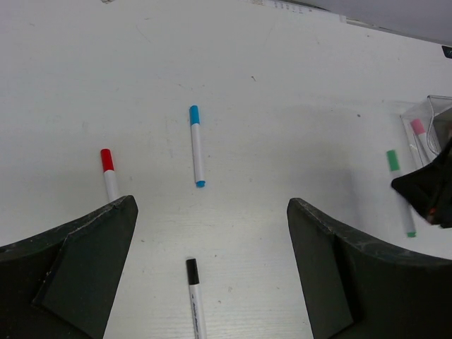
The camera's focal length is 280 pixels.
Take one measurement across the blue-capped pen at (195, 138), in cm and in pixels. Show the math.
Actual span ≈ 12.3 cm
Endpoints: (193, 105), (200, 187)
Span in pixels = √((200 - 193)² + (187 - 105)²) = 82 px
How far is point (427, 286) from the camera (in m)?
0.05
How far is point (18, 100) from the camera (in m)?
0.36
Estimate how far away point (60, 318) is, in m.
0.08
